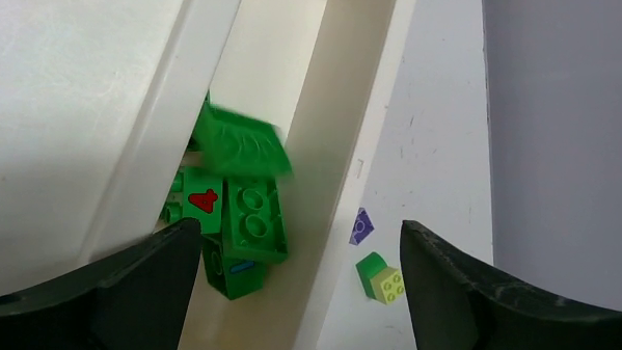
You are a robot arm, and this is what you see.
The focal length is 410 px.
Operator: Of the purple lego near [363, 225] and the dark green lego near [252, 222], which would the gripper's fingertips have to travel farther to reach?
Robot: the purple lego
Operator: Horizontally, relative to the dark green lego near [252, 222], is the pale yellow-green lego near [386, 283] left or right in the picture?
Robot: right
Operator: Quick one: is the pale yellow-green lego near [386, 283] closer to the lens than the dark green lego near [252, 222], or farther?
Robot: farther
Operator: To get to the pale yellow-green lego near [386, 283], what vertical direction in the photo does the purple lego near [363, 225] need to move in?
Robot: down
